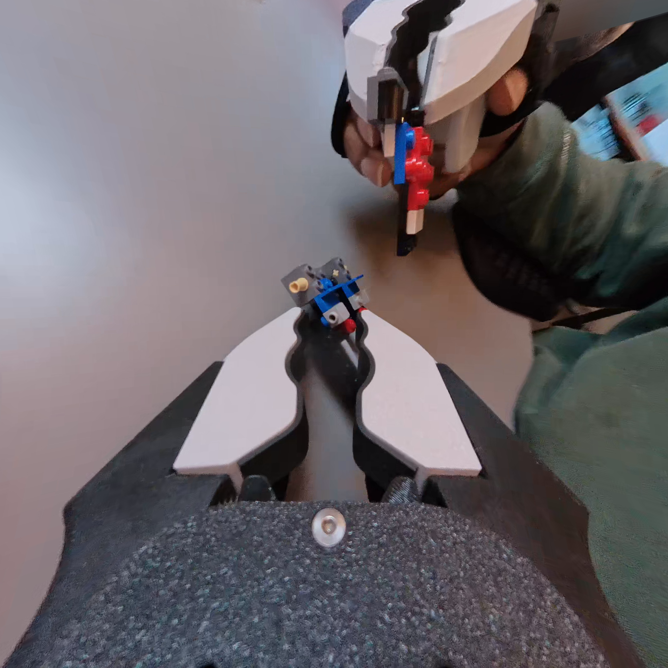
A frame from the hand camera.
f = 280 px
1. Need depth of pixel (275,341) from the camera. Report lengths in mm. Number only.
102
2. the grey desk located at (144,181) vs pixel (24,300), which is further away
grey desk located at (144,181)
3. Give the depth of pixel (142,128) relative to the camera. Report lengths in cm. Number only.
14.5
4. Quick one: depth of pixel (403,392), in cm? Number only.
8.2
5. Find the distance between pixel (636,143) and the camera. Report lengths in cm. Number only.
239.9
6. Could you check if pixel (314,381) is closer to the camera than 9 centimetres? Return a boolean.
False
